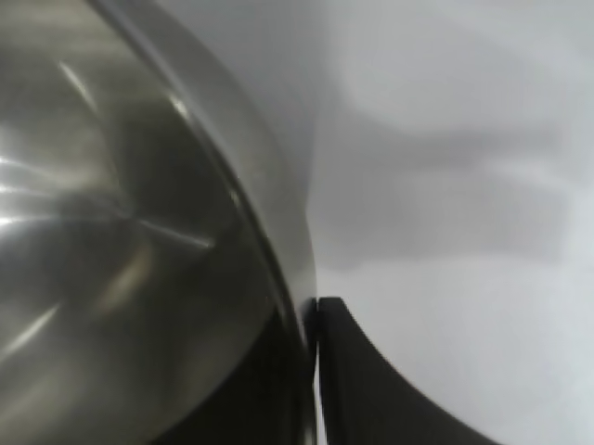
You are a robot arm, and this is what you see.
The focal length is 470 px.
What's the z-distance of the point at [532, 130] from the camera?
About 13.8 cm from the camera.
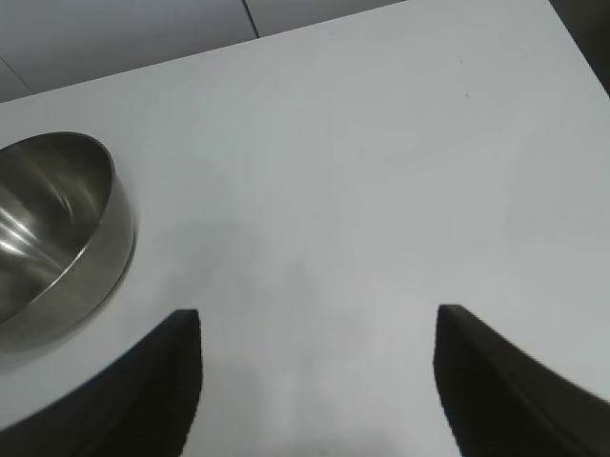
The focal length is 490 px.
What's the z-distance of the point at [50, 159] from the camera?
About 39.3 cm from the camera.
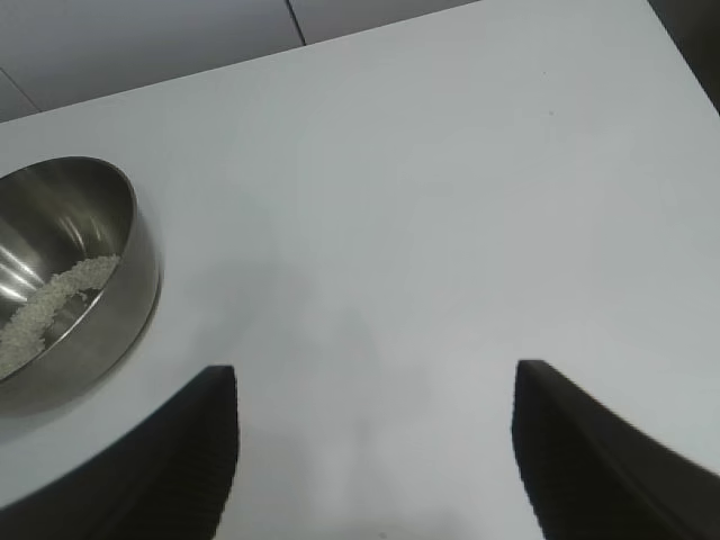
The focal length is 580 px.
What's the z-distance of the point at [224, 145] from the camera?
About 55.5 cm from the camera.
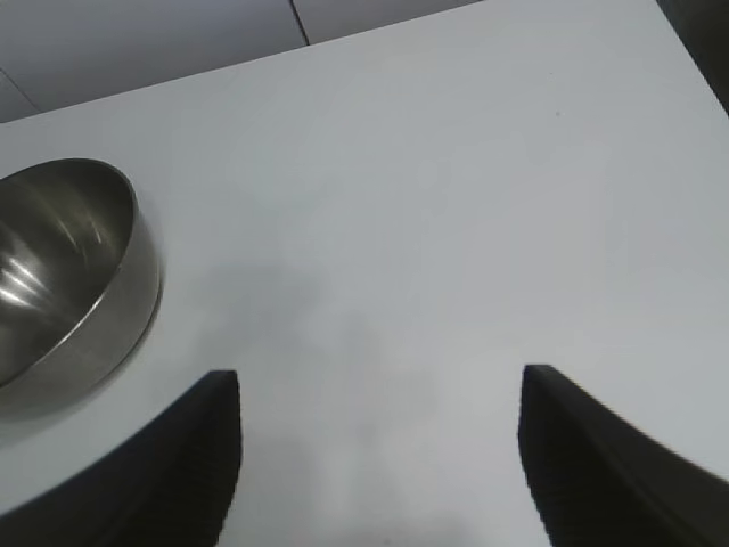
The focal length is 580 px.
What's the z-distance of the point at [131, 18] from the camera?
About 68.1 cm from the camera.
